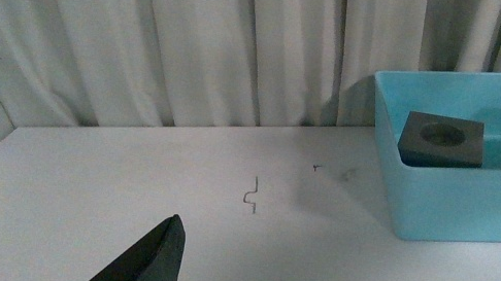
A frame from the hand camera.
| hand lateral shift for the box at x=466, y=205 | Right by 15.2 cm |
| the box at x=466, y=205 approach depth from the jaw tips | 24.1 cm |
| the square-recess cube at x=434, y=139 left-right relation to gripper | Right |
| fingertip plane to the square-recess cube at x=434, y=139 | 33.0 cm |
